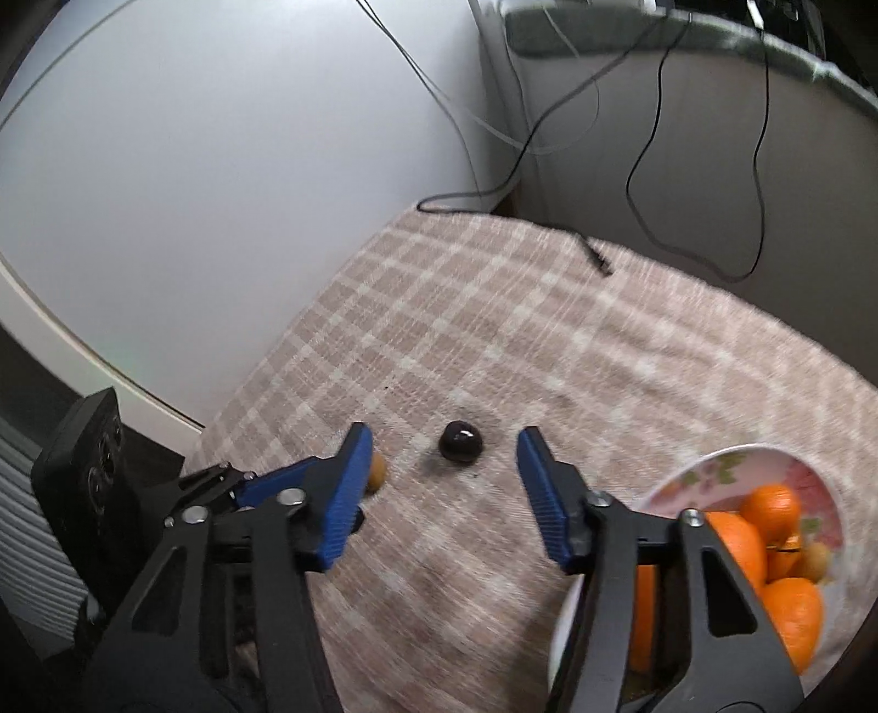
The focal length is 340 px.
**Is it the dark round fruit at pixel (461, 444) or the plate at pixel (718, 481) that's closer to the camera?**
plate

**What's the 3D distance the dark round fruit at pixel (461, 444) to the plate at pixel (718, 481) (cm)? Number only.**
14

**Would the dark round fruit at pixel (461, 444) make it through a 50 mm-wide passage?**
yes

